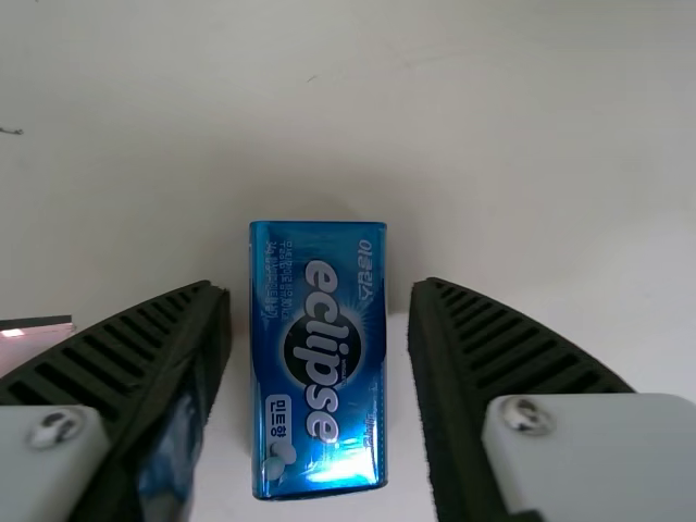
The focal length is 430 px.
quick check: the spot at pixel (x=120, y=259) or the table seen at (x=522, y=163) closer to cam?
The spot at pixel (x=120, y=259)
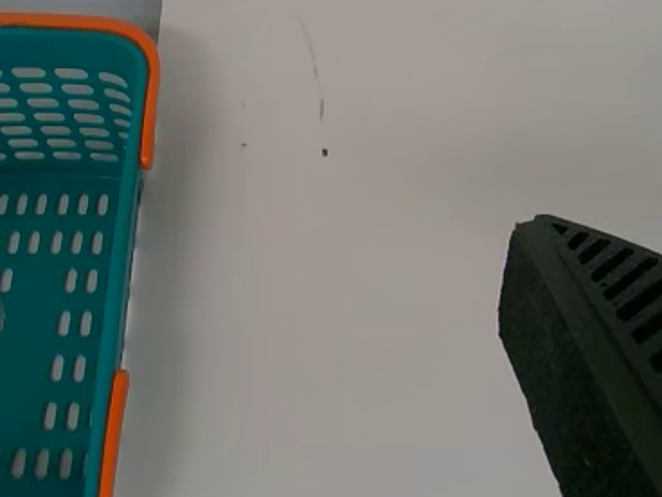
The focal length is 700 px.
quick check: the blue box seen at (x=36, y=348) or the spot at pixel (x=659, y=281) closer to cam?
The spot at pixel (x=659, y=281)
